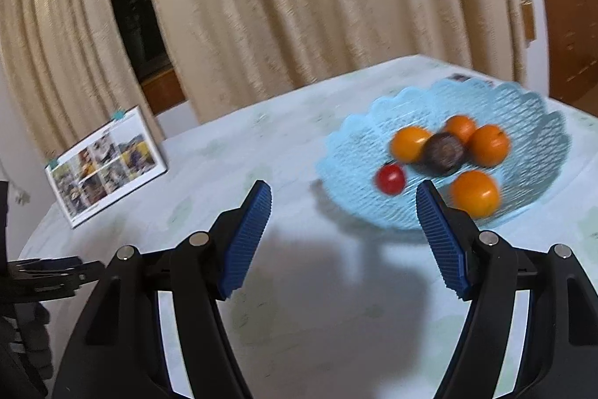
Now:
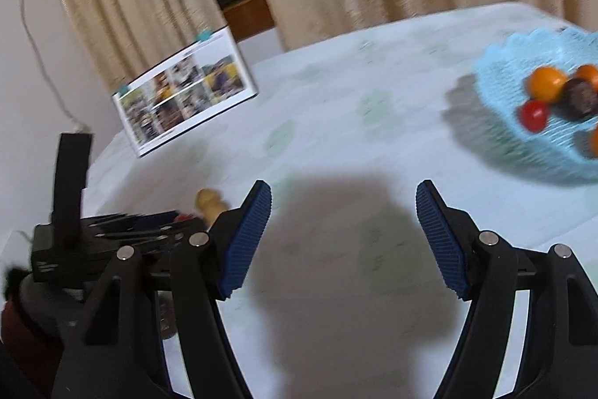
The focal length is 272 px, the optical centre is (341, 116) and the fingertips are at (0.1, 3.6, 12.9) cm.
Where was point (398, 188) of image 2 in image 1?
[270, 251]
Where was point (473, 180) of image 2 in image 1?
[331, 246]
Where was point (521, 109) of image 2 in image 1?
[378, 174]
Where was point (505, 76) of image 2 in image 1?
[366, 143]
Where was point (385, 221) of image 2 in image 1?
[252, 284]
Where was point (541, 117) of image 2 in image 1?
[398, 179]
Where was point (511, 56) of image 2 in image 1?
[376, 121]
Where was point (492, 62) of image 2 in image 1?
[352, 131]
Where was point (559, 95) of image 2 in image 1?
[421, 154]
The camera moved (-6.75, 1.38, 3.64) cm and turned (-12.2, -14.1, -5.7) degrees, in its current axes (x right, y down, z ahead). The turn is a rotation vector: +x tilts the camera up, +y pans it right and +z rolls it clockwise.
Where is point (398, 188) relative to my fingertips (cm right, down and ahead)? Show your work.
In image 1: (270, 251)
Lens distortion: too large to triangulate
Estimated depth ≈ 20.9 cm
Right of the camera ≈ 4.6 cm
Down from the camera ≈ 5.7 cm
From the fingertips = (right, down, depth) - fingertips = (4.6, 5.7, 20.9) - (0.1, 3.6, 12.9) = (4.5, 2.1, 8.0) cm
If I closed now, would that point be between the fingertips? no
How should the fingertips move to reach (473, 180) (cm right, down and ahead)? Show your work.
In image 1: (331, 246)
Lens distortion: too large to triangulate
Estimated depth ≈ 18.9 cm
Right of the camera ≈ 10.2 cm
Down from the camera ≈ 5.0 cm
From the fingertips = (right, down, depth) - fingertips = (10.2, 5.0, 18.9) - (0.1, 3.6, 12.9) = (10.1, 1.4, 6.0) cm
If I closed now, would that point be between the fingertips? no
